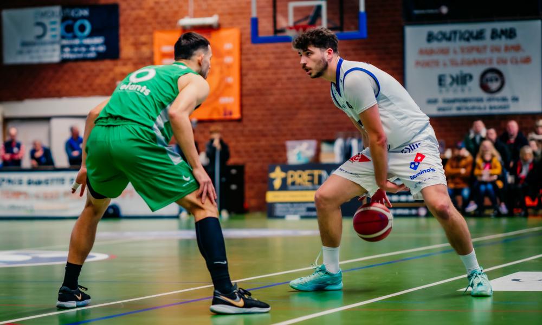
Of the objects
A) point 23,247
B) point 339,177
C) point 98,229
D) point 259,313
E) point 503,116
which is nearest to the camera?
point 259,313

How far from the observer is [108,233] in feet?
44.3

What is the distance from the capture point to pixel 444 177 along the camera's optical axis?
5.57 metres

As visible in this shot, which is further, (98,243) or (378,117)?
(98,243)

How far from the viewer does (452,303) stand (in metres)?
5.14

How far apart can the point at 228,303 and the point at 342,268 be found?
2.77m

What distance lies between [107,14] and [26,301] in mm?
17657

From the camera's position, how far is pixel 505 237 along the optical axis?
10.7 metres

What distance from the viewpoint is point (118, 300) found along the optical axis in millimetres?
5652

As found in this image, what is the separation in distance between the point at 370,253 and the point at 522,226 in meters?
4.99

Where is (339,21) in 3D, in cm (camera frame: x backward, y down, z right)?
(-1792, -326, 158)

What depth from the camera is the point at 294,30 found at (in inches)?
690

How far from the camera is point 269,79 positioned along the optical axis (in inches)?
839

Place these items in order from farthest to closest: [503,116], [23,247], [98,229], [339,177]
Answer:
1. [503,116]
2. [98,229]
3. [23,247]
4. [339,177]

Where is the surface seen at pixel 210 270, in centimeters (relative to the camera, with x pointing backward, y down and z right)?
(-479, 67, -37)

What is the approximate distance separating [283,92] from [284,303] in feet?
53.3

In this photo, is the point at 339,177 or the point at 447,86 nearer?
the point at 339,177

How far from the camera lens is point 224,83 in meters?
21.4

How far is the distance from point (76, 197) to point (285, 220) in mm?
5179

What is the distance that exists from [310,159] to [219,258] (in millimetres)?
14616

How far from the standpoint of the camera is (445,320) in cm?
451

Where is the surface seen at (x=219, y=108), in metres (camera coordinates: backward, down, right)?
(-21.44, -1.49, -1.42)

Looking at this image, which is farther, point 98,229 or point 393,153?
point 98,229
